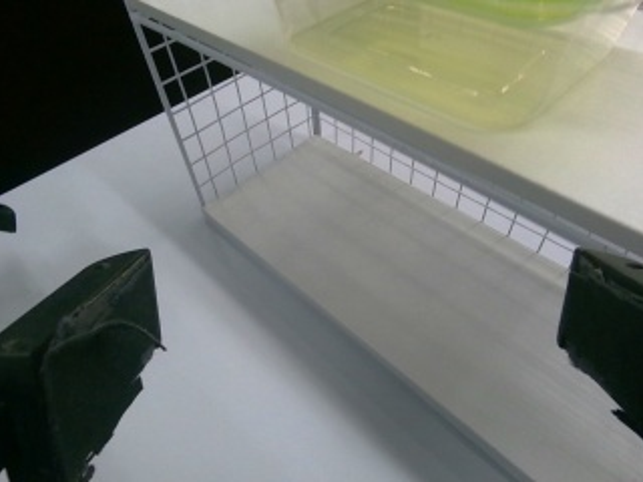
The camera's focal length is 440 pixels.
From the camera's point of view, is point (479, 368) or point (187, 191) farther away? Point (187, 191)
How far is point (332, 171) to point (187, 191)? 0.151 m
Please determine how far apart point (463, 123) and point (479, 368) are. 0.194 m
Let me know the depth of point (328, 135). 0.493 m
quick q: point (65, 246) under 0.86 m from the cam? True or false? True
